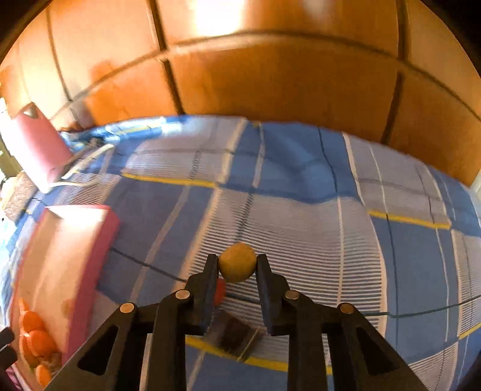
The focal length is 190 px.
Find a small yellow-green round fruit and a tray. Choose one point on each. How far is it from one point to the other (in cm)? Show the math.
Small yellow-green round fruit: pixel (237, 262), depth ≈ 10.8 cm
Tray: pixel (90, 265), depth ≈ 13.6 cm
Offset in the image plane ≈ 14.9 cm
Depth offset = 13.6 - 10.8 = 2.8 cm
Distance = √(offset in the image plane² + depth offset²) = √(14.9² + 2.8²) = 15.2 cm
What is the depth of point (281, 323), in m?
0.062
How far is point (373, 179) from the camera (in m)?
0.182
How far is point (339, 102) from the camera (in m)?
0.222
